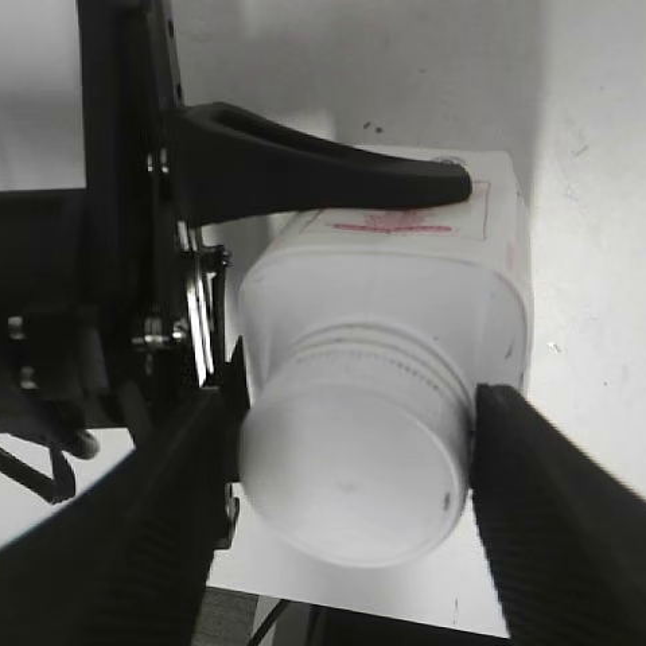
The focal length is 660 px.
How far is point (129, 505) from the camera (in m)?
0.081
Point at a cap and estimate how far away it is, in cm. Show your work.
Location: (360, 464)
Edges: (240, 447), (466, 461)
Apparent size = √((466 - 240)² + (461 - 447)²) = 226 px
Actual size ≈ 3.8 cm
Depth = focal length · actual size / apparent size = 660 · 3.8 / 226 = 11.1 cm
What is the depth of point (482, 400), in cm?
11.1
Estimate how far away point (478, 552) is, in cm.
27.9
